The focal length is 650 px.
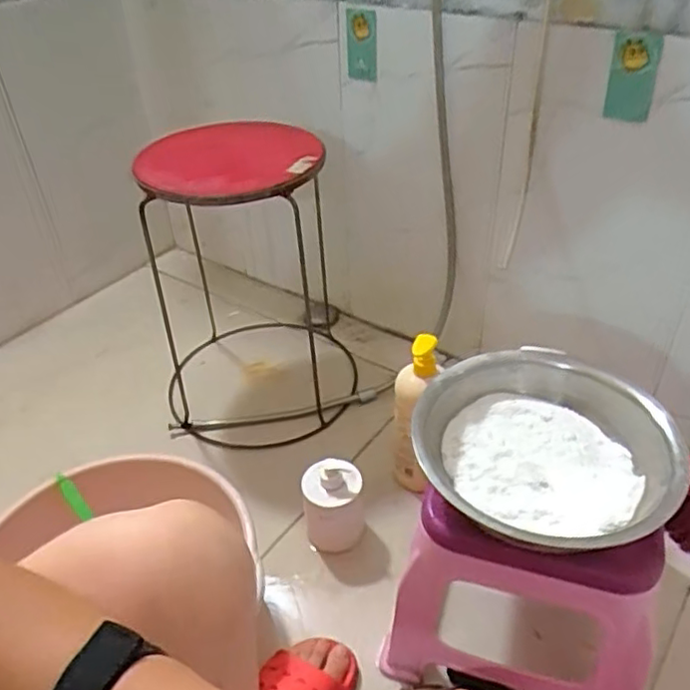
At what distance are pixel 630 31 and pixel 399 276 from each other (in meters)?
0.65

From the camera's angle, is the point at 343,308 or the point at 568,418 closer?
the point at 568,418

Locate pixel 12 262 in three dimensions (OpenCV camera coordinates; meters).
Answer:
(-0.705, -0.174, 1.369)

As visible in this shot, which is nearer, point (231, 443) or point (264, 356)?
point (231, 443)

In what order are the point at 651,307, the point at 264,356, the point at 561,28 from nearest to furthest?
the point at 561,28
the point at 651,307
the point at 264,356

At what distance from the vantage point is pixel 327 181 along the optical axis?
1168mm

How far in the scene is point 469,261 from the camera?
1.10 meters

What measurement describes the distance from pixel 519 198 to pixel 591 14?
0.26m

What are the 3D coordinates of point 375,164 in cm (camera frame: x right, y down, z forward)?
(5.4, -32.2, 115.0)

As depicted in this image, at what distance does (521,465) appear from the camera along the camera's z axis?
0.69 meters

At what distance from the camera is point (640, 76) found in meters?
0.82

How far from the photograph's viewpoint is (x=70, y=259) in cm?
139.3

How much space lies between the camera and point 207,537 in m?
0.38

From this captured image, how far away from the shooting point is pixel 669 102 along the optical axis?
80.5cm

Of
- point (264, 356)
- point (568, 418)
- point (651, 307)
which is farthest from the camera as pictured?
point (264, 356)

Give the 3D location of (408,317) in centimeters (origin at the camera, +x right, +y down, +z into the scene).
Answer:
(13.6, -5.9, 138.7)

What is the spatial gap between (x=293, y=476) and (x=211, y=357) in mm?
313

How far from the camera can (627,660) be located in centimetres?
62.6

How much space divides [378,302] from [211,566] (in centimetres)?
102.9

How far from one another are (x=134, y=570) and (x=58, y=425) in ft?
3.01

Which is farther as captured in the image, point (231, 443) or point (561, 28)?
point (231, 443)

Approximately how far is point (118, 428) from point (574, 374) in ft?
2.68

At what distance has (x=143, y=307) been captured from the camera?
135.7 centimetres
